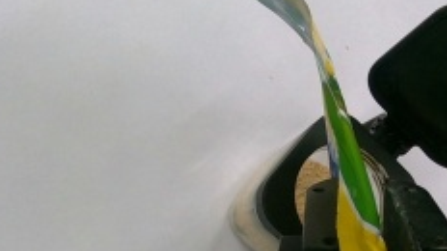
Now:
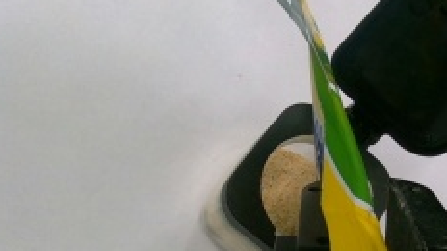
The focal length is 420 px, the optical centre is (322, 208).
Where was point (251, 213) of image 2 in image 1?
[283, 216]
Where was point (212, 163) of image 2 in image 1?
[241, 162]
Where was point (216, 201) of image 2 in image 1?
[249, 202]
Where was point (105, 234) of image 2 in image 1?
[136, 227]
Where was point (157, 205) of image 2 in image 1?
[186, 201]
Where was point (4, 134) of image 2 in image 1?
[46, 125]
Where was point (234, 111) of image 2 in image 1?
[263, 112]
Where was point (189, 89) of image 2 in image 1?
[222, 89]
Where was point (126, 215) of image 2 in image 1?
[157, 209]
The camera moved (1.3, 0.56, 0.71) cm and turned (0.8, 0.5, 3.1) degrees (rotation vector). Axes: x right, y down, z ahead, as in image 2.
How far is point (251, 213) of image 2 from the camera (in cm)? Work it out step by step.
Match in image 1: (283, 216)
Lens distortion: small
Corrected for the turn = (283, 216) rotated by (-0.8, -0.5, -3.1) degrees = (280, 224)
Shift in x = 280 − 251 = 29 px
Pixels from centre = 280 − 322 = -42 px
Depth = (focal length × move right − pixels from centre × move ahead) / shift = (420 × 1.3 − (-42) × 0.71) / 29 = (546 − (-29.82)) / 29 = 575.82 / 29 = 19.9 cm
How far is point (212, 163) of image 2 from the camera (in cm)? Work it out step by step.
Match in image 1: (241, 162)
Lens distortion: small
Corrected for the turn = (241, 162) rotated by (-0.8, -0.5, -3.1) degrees = (235, 172)
Shift in x = 235 − 212 = 23 px
Pixels from centre = 235 − 322 = -87 px
Depth = (focal length × move right − pixels from centre × move ahead) / shift = (420 × 1.3 − (-87) × 0.71) / 23 = (546 − (-61.77)) / 23 = 607.77 / 23 = 26.4 cm
